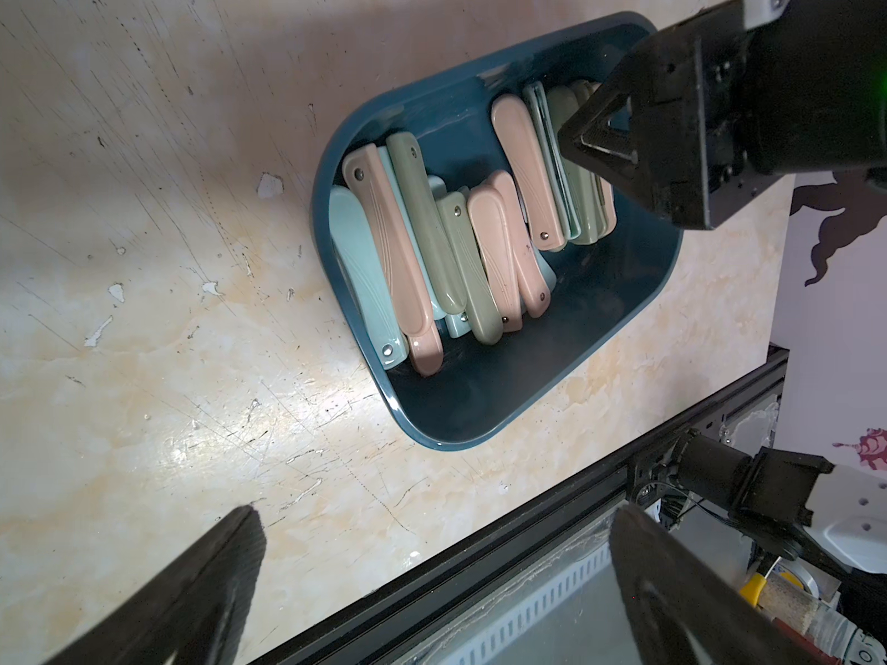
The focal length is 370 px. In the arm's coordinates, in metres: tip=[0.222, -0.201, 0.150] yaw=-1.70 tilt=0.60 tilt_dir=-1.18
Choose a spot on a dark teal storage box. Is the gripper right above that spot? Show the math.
Dark teal storage box: at (451, 409)
Where the gripper would land: (307, 377)
Error right in the image ≈ 0.071 m
Error up in the image ≈ -0.018 m
Image right, in the arm's axes = (cos(yaw), sin(yaw)) = (cos(-1.70), sin(-1.70)) = (-0.129, -0.992)
Image up, in the arm's axes = (-sin(yaw), cos(yaw)) = (0.992, -0.129)
Move = error right × image right + error up × image up = 0.071 × (-0.129, -0.992) + (-0.018) × (0.992, -0.129) = (-0.027, -0.068) m
Target = tip + move = (0.222, -0.201) + (-0.027, -0.068) = (0.195, -0.269) m
Length of the move = √((-0.027)² + (-0.068)²) = 0.073 m
Lined up (within 0.02 m)? 0.073 ≥ 0.02, so no
